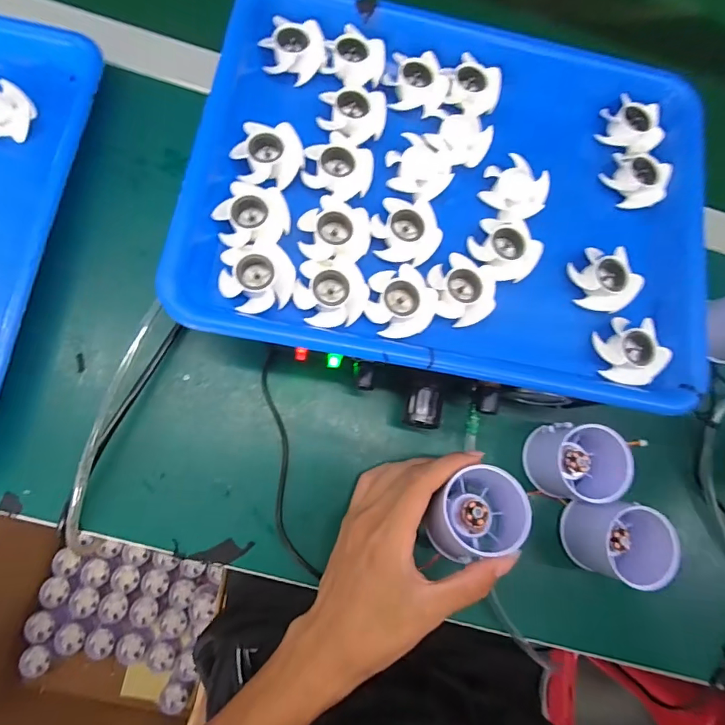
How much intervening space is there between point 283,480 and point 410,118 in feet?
0.90

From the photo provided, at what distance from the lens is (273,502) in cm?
31.9

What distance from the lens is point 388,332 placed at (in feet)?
0.92

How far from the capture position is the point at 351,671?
10.30 inches

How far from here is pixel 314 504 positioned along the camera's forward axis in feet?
1.05

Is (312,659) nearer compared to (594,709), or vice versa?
(312,659)

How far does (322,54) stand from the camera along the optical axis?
1.000 feet

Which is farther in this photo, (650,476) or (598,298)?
(650,476)

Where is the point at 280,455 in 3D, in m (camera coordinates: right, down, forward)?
(-0.060, 0.067, 0.326)

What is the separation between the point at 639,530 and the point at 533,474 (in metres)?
0.08

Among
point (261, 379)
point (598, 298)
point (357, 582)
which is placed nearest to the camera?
point (357, 582)

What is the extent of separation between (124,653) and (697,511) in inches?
38.78

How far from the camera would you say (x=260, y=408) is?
13.01 inches

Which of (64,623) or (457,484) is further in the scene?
(64,623)

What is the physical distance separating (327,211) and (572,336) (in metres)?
0.18

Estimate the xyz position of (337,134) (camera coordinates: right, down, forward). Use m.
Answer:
(-0.016, -0.148, 0.286)

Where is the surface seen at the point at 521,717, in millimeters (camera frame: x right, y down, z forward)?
(143, 321, 413)

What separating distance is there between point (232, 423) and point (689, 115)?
0.40 meters

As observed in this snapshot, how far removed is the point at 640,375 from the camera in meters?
0.28

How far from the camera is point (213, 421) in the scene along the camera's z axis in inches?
12.82

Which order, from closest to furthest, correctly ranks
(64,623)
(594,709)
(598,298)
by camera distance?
(598,298), (64,623), (594,709)

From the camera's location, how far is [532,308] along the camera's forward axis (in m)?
0.30

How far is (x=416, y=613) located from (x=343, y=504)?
0.09 metres
